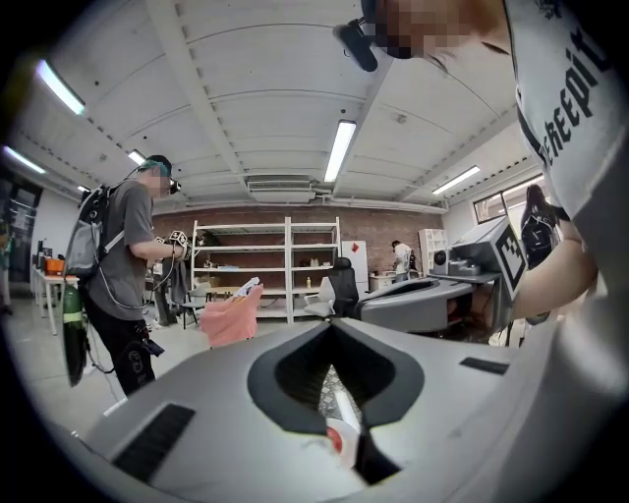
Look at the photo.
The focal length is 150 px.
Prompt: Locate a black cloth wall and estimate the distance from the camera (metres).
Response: I can't find the black cloth wall in this picture.

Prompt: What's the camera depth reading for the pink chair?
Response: 1.20 metres

